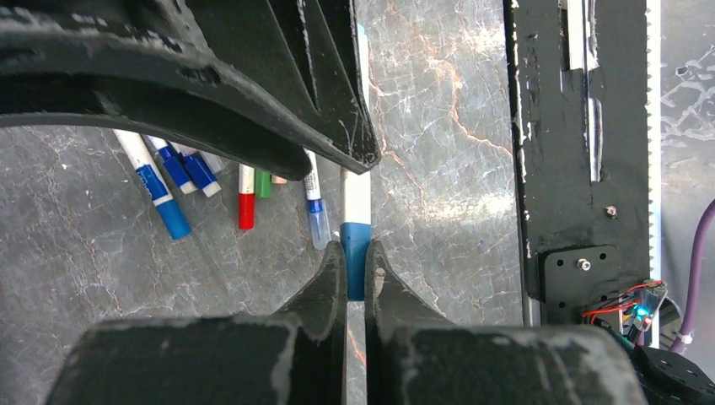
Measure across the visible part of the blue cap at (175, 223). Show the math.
Actual span ≈ 3.1 cm
Edge pixels: (164, 203), (183, 236)
Span in pixels = √((183 - 164)² + (236 - 203)²) = 38 px
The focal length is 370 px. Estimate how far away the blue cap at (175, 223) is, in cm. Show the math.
Depth = focal length × actual span / span in pixels = 370 × 3.1 / 38 = 30.2 cm
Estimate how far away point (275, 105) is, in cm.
10.5
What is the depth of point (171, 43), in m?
0.076
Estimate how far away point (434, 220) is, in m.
0.318
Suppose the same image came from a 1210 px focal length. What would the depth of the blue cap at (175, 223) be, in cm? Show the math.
Depth = focal length × actual span / span in pixels = 1210 × 3.1 / 38 = 98.7 cm
